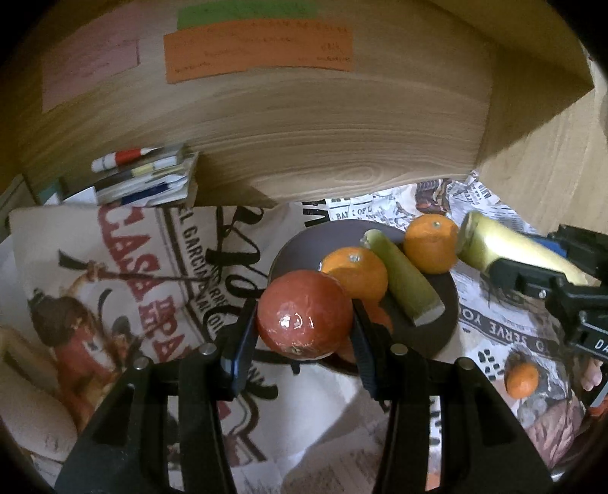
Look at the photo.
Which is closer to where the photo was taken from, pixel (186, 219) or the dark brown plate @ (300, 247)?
Pixel (186, 219) is closer to the camera.
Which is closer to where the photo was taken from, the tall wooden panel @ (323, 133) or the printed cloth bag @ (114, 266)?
The printed cloth bag is closer to the camera.
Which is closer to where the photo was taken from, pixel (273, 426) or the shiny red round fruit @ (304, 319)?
The shiny red round fruit @ (304, 319) is closer to the camera.
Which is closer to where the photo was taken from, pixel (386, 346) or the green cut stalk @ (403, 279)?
Pixel (386, 346) is closer to the camera.
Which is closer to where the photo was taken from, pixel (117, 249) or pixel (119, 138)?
Pixel (117, 249) is closer to the camera.
